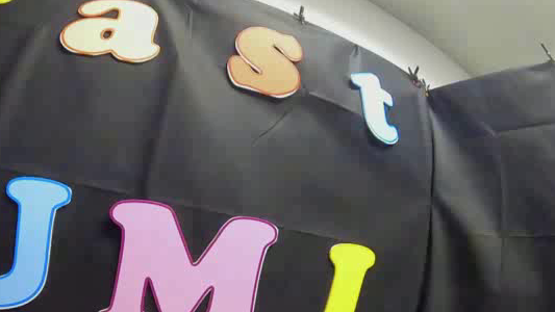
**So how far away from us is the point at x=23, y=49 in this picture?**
56.2 cm

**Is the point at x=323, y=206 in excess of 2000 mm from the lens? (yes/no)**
no

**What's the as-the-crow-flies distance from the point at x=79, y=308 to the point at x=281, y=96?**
69.6 cm

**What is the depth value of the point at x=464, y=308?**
74.0 cm

